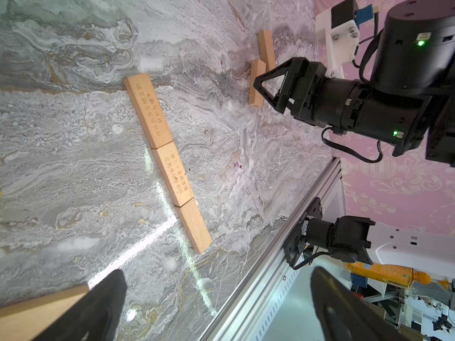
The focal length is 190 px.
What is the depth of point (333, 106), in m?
0.241
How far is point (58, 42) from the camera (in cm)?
17.1
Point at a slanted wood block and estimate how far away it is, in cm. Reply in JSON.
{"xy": [166, 154], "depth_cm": 22.9}
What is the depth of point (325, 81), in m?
0.254
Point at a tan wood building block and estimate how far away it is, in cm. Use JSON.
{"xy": [14, 323], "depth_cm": 15.0}
